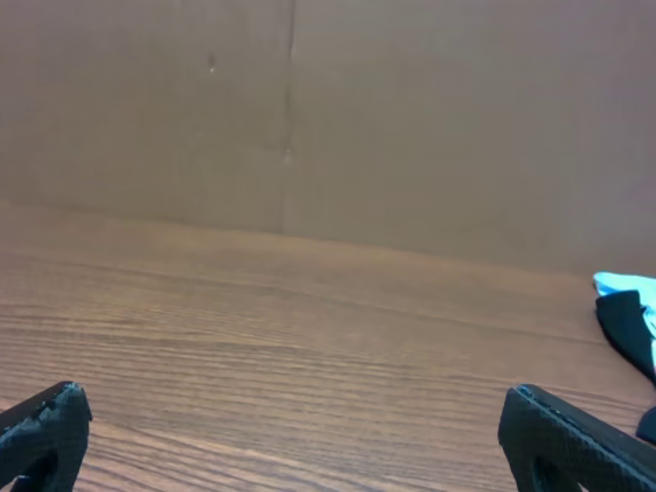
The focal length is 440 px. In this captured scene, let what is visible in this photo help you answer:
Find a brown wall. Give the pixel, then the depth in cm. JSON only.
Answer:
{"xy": [298, 110], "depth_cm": 56.5}

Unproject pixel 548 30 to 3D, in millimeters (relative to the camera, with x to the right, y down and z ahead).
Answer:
(243, -238, 505)

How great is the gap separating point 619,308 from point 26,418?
0.541 m

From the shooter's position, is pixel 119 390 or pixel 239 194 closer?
pixel 119 390

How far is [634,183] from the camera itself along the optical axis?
1.859 feet

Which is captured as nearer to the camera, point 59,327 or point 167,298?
point 59,327

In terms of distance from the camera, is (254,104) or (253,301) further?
(254,104)

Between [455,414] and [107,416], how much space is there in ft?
0.864

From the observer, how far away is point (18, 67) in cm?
57.0

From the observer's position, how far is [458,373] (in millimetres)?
398

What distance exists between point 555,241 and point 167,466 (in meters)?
0.540

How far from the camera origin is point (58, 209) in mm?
647

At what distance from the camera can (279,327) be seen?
0.435 metres

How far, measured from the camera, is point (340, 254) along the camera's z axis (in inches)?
23.61

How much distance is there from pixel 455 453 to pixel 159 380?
0.232 metres

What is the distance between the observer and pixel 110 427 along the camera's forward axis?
30.3cm

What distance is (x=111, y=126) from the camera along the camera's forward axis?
594 millimetres

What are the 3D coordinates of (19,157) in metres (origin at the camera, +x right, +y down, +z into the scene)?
(-0.465, -0.133, 0.630)
